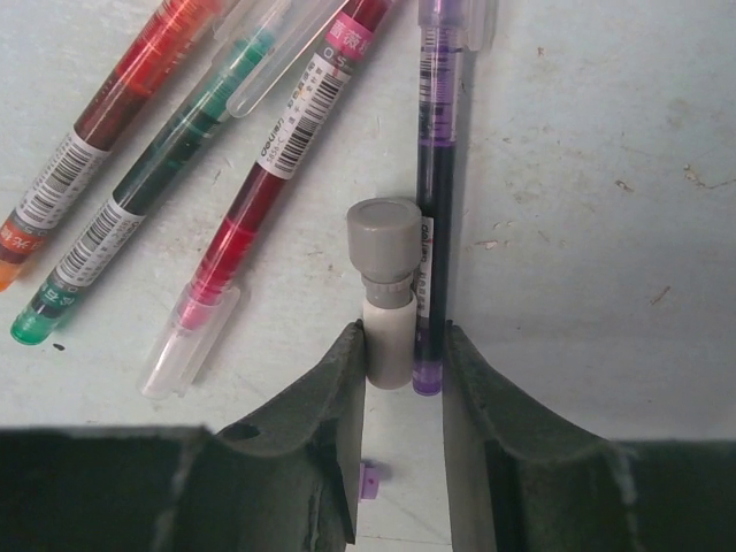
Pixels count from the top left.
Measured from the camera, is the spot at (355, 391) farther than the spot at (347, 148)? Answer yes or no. No.
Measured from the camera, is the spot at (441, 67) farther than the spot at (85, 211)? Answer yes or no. No.
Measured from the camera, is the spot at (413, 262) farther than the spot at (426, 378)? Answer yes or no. No.
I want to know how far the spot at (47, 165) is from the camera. Roughly 129 millimeters.
